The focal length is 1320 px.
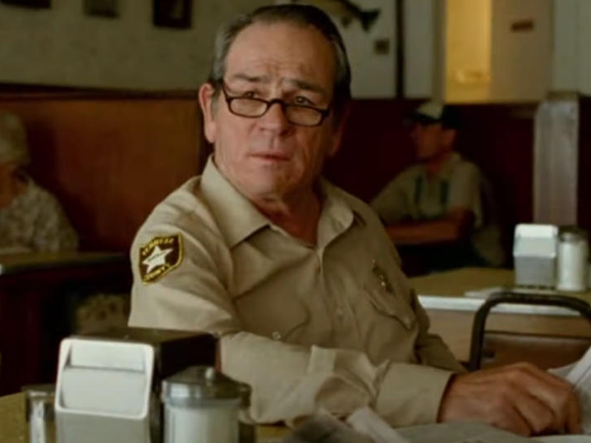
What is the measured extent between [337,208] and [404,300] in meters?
0.20

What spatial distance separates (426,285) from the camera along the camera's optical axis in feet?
13.0

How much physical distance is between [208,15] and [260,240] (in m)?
6.32

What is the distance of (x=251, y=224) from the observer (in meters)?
2.05

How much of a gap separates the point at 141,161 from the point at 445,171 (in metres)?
1.71

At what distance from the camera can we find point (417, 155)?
6953 millimetres

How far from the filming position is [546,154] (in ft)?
21.0

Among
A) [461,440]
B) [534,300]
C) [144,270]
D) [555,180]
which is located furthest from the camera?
[555,180]

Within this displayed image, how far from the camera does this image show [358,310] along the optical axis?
82.7 inches

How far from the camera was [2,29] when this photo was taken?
679cm

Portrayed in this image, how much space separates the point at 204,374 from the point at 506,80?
8.48 meters

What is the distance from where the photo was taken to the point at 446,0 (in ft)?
29.3

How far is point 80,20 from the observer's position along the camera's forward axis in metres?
7.25

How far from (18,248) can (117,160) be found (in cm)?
68

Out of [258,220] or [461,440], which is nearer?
[461,440]

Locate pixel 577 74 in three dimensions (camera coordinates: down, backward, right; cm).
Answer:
(-94, -835, 179)

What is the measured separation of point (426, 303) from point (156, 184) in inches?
91.1

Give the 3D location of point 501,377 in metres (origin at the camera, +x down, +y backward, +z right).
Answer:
(0.20, -1.65, 0.26)

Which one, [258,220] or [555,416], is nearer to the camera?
[555,416]

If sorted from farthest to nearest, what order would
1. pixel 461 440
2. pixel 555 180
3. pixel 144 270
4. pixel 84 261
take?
1. pixel 555 180
2. pixel 84 261
3. pixel 144 270
4. pixel 461 440

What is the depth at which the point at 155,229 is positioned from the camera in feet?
6.50

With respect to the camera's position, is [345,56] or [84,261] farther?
[84,261]

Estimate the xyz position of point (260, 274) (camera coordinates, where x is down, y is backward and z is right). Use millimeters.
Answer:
(81, -2014, -53)
